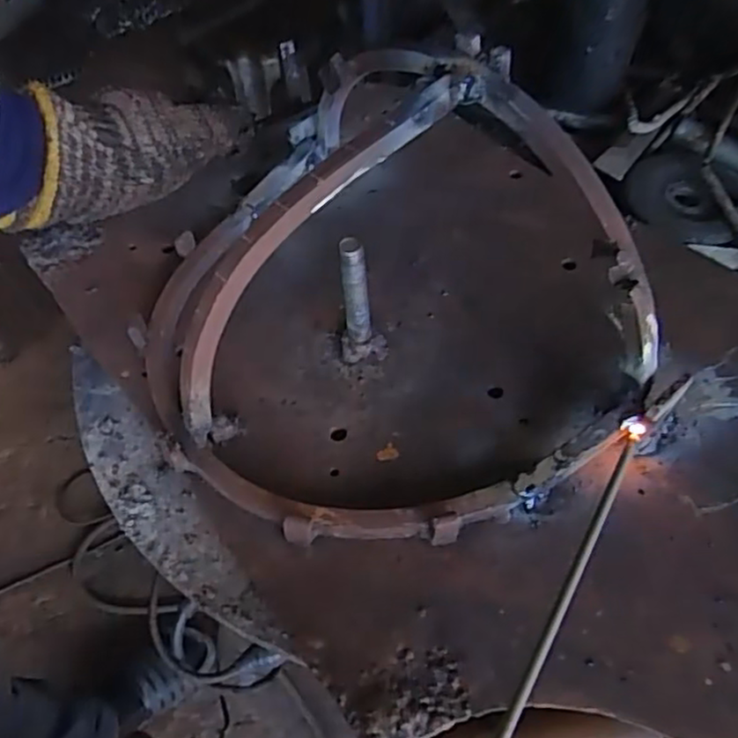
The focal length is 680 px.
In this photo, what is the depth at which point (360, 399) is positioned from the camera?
0.34m

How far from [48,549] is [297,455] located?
1.05 meters

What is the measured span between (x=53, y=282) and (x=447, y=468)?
250 millimetres

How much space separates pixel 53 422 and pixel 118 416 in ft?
3.58

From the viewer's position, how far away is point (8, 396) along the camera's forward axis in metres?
1.38

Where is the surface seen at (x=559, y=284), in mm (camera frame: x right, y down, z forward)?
(106, -47, 379)

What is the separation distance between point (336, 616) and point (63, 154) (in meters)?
0.28

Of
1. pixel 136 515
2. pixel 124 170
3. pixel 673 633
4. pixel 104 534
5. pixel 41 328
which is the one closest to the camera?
pixel 673 633

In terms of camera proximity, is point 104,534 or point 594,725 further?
point 104,534

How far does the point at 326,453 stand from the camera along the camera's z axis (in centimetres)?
31.9

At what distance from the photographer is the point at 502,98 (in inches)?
10.73

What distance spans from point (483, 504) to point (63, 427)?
3.995ft

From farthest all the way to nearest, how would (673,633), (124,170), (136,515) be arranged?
(124,170) > (136,515) > (673,633)

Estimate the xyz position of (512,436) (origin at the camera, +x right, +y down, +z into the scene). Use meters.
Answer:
(0.068, 0.032, 0.320)

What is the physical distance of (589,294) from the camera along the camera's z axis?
14.62 inches

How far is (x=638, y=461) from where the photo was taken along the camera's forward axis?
0.31 m

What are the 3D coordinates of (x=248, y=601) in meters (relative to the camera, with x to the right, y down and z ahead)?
(-0.053, 0.103, 0.299)

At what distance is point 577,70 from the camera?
462 millimetres

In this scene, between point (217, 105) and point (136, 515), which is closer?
point (136, 515)

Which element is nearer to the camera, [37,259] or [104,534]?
[37,259]

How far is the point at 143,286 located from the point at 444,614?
0.24 m

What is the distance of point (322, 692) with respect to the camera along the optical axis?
977 mm

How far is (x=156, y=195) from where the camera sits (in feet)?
1.33
